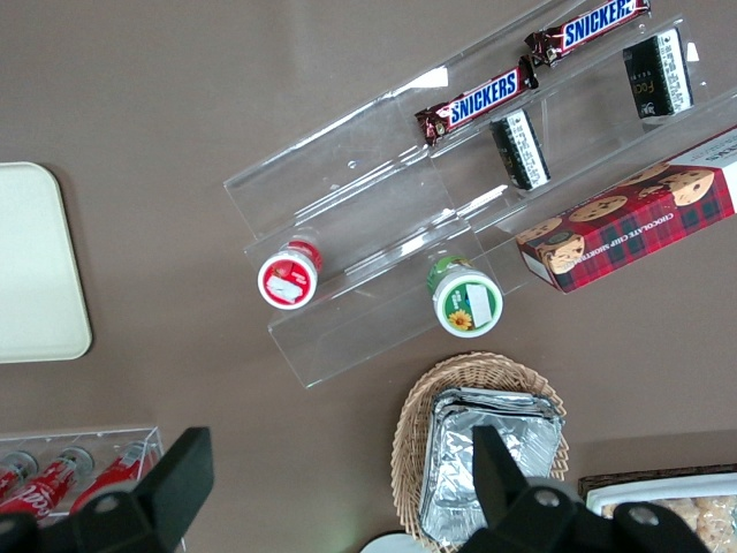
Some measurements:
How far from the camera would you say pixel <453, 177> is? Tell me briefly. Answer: Looking through the camera, pixel <453, 177> is about 57.0 centimetres away.
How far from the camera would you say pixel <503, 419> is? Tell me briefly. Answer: Looking through the camera, pixel <503, 419> is about 55.7 centimetres away.
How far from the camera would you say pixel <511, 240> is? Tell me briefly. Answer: Looking through the camera, pixel <511, 240> is about 50.7 centimetres away.
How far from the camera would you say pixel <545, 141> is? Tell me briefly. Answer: Looking through the camera, pixel <545, 141> is about 55.5 centimetres away.
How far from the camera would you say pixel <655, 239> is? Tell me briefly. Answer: Looking through the camera, pixel <655, 239> is about 37.0 centimetres away.
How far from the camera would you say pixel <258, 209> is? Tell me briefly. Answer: Looking through the camera, pixel <258, 209> is about 56.8 centimetres away.
